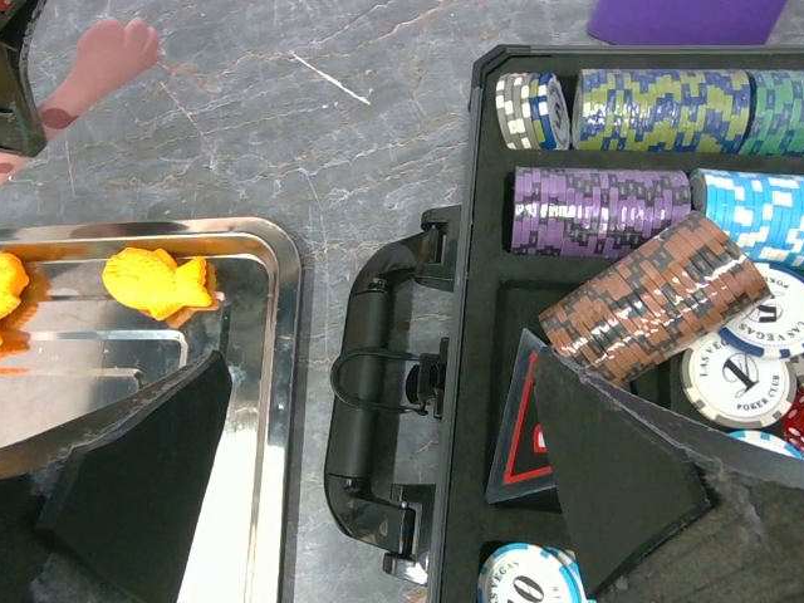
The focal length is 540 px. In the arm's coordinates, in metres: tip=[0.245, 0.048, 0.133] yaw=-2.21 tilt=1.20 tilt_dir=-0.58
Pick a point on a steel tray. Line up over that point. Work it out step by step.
Steel tray: pixel (89, 351)
Spot straight below the gripper: (415, 408)
Offset right in the picture ≈ -0.187 m
Offset up in the picture ≈ 0.038 m
Picture right, in the arm's axes = (cos(yaw), sin(yaw)) = (cos(-2.21), sin(-2.21)) = (-0.597, -0.803)
Picture up, in the arm's axes = (-sin(yaw), cos(yaw)) = (0.803, -0.597)
Move = offset right · picture right + offset up · picture up = -0.187 · (-0.597, -0.803) + 0.038 · (0.803, -0.597) = (0.142, 0.127) m
New position = tip + move = (0.245, 0.048) + (0.142, 0.127) = (0.387, 0.175) m
Distance to move = √(0.142² + 0.127²) = 0.191 m
Lined up already (within 0.02 m)? 0.191 ≥ 0.02, so no
